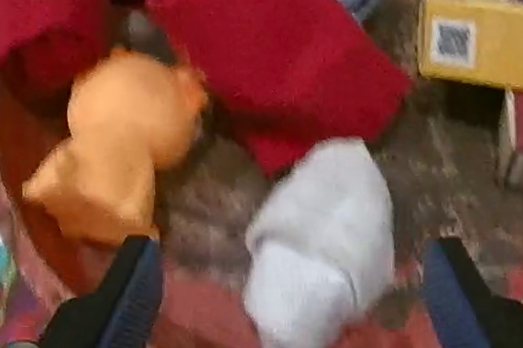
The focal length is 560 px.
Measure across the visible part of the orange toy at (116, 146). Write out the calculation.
Actual span ≈ 7.6 cm
Endpoints: (76, 240), (155, 58)
Span in the image = √((155 − 76)² + (240 − 58)²) = 198 px
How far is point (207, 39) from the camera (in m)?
0.202
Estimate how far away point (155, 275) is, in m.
0.109
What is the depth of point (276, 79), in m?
0.204
